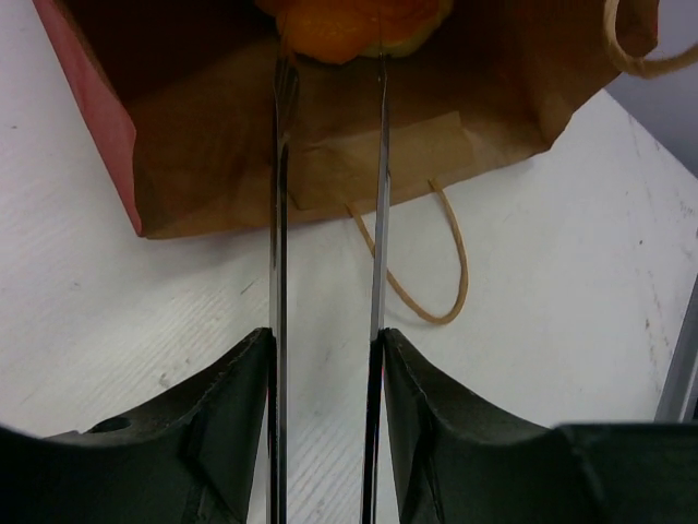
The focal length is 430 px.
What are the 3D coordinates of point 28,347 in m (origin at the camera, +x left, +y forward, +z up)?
(0.148, 0.190, -0.037)

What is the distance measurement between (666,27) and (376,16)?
0.327m

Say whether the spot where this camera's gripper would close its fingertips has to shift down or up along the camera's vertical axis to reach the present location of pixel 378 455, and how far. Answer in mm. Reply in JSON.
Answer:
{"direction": "down", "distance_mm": 78}

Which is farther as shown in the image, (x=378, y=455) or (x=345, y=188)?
(x=345, y=188)

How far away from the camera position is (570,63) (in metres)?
0.267

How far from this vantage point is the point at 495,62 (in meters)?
0.330

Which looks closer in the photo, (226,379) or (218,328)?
(226,379)

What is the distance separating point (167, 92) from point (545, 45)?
0.241 meters

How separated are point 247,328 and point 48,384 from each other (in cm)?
9.0

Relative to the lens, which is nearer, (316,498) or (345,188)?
(316,498)

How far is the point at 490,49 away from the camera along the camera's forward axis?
0.325 metres

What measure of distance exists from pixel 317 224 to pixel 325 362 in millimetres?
83

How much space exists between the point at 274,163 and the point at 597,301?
26.0cm

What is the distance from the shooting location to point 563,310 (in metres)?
0.309

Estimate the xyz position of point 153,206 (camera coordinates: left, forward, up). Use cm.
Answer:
(10.7, 22.3, 3.1)

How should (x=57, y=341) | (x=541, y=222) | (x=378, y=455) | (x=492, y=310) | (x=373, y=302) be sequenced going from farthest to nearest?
(x=541, y=222) → (x=492, y=310) → (x=373, y=302) → (x=378, y=455) → (x=57, y=341)

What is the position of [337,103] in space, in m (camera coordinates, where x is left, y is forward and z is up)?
(0.012, 0.286, 0.109)

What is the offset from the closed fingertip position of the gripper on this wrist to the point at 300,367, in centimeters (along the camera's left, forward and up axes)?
(2.2, 8.1, -3.0)

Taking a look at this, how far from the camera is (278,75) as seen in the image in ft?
0.897

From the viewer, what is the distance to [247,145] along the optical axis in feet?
0.836

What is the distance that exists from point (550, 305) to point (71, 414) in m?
0.295

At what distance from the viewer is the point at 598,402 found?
292mm

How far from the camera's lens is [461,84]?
0.327 metres

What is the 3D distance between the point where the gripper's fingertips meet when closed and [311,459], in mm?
101

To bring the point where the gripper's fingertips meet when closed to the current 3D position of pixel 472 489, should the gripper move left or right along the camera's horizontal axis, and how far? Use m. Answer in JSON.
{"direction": "right", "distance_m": 0.023}

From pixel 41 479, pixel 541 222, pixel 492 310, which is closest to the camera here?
pixel 41 479

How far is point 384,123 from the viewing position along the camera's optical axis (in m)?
0.286
